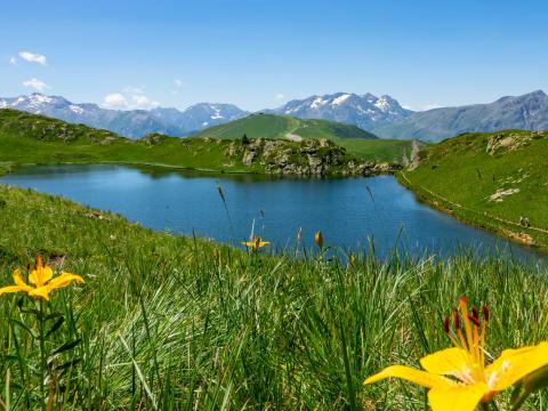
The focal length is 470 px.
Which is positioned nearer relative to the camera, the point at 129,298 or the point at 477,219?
the point at 129,298

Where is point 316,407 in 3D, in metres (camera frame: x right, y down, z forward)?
(0.24, 1.13, 2.61)

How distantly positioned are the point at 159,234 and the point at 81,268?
16.6 meters

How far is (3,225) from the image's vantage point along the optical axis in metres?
18.5

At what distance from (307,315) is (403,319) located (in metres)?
1.03

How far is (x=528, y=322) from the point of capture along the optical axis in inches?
132

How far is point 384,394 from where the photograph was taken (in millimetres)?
2774

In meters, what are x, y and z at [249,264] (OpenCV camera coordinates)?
(-0.24, 0.59, 4.67)

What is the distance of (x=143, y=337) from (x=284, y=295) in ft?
3.62

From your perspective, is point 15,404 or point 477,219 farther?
point 477,219

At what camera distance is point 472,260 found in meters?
6.16

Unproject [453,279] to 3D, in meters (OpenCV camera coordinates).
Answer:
(1.96, 0.80, 4.99)

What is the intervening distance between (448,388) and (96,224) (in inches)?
904

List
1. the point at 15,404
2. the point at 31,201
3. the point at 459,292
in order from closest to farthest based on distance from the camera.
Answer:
the point at 15,404, the point at 459,292, the point at 31,201

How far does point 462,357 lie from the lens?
4.34 feet

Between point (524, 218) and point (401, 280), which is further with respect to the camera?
point (524, 218)

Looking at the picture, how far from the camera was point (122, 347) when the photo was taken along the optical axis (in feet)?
10.5

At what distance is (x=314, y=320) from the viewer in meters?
3.45

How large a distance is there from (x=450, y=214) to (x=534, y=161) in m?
19.4

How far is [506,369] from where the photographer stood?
1.16 meters

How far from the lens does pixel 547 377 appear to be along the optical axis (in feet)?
3.33

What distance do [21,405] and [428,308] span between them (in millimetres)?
3227

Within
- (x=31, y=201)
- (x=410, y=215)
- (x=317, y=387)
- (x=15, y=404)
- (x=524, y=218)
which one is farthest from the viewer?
(x=410, y=215)
